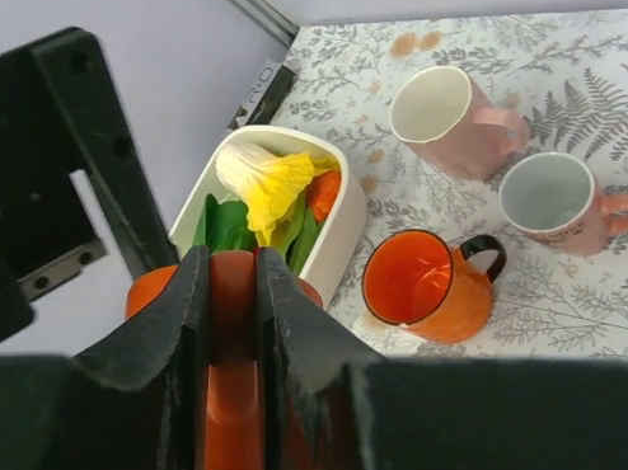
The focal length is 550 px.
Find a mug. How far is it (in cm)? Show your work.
Position in the image: (459, 132)
Edge pixels: (404, 85), (503, 162)
Apparent size = √((503 − 404)² + (162 − 85)²) = 125 px
Actual size ≈ 12.0 cm
Distance = focal length × actual size / apparent size = 550 × 12.0 / 125 = 52.8 cm
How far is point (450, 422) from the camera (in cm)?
3.1
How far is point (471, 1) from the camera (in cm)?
64.5
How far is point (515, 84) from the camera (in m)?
0.58
